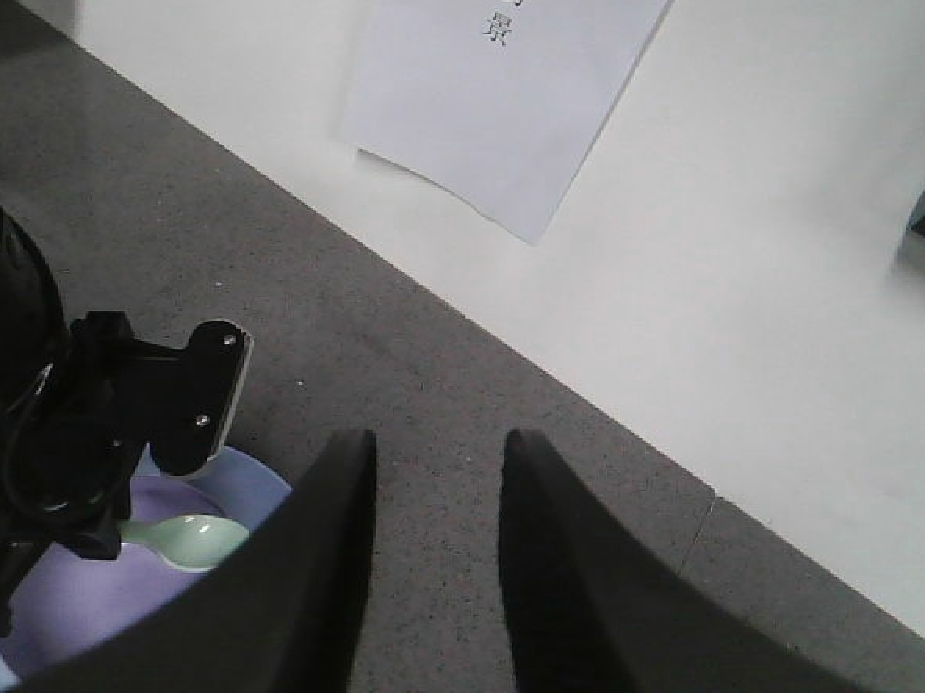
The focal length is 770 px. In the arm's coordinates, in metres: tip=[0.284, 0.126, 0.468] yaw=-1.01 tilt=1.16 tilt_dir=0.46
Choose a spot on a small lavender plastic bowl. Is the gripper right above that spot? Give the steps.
Small lavender plastic bowl: at (74, 603)
Where the gripper would land: below the picture
Offset right in the picture ~ -0.117 m
Offset up in the picture ~ 0.129 m
Picture right, in the arm's axes = (cos(yaw), sin(yaw)) = (cos(-1.01), sin(-1.01)) = (0.532, -0.847)
Picture up, in the arm's axes = (-sin(yaw), cos(yaw)) = (0.847, 0.532)
Move = offset right * picture right + offset up * picture up = -0.117 * (0.532, -0.847) + 0.129 * (0.847, 0.532) = (0.047, 0.168) m
Goal = tip + move = (0.284, 0.126) + (0.047, 0.168) = (0.331, 0.294) m
Distance to move = sqrt(0.047**2 + 0.168**2) = 0.174 m
Lined up (within 0.02 m)? 0.174 >= 0.02, so no
